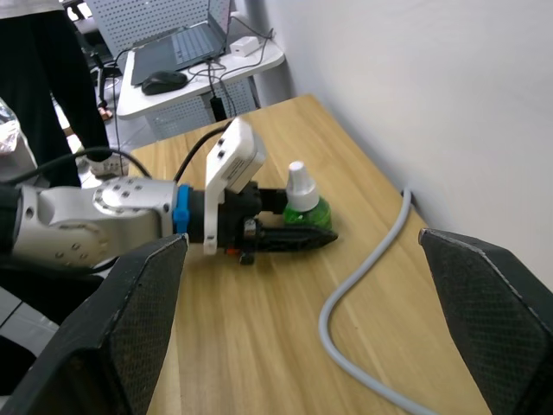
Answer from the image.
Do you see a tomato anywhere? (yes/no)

No

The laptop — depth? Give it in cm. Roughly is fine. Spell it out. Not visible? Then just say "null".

Ninety-five centimetres

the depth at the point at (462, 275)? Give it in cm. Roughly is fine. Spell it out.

Eight centimetres

